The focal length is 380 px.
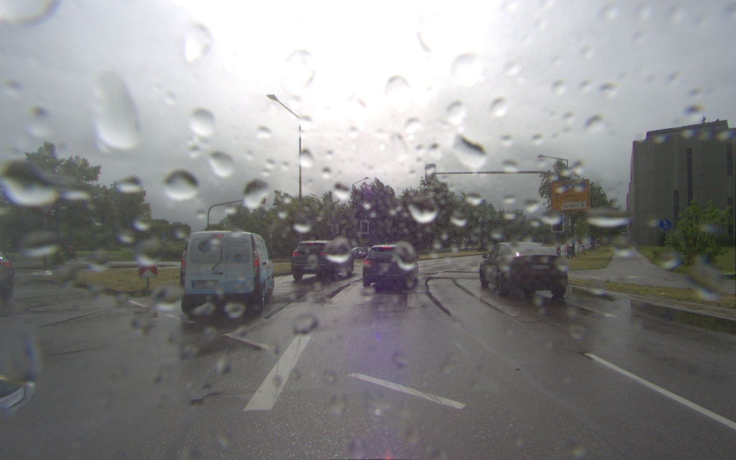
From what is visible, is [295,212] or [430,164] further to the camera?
[295,212]

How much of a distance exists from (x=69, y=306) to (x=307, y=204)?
4101cm

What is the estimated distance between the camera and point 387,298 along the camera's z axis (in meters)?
10.9

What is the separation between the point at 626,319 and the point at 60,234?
4143 centimetres

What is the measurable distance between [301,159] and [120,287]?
50.1ft

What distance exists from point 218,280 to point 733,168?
10508 cm

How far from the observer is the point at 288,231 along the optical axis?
157 ft

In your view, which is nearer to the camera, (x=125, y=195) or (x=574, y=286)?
(x=574, y=286)

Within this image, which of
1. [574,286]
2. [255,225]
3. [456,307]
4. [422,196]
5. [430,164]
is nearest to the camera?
[456,307]

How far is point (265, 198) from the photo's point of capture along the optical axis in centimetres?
3256

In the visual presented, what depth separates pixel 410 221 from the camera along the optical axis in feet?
204

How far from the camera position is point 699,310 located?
8.87 m

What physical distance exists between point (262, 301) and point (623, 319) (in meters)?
7.87

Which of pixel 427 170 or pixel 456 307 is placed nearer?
pixel 456 307

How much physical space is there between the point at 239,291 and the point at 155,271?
17.9 feet

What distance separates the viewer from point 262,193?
106 ft

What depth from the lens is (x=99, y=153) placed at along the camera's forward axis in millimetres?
19427

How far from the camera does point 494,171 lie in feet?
68.6

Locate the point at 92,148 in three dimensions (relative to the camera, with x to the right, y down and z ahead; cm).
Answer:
(-1427, -438, 1945)

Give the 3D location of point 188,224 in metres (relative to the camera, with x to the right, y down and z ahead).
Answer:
(-5.85, -0.41, 12.21)

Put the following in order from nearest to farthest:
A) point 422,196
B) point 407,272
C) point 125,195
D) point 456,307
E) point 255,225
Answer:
1. point 456,307
2. point 407,272
3. point 255,225
4. point 125,195
5. point 422,196

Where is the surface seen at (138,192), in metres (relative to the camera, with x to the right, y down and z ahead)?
(-37.14, -6.97, 60.72)

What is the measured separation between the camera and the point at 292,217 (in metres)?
46.6
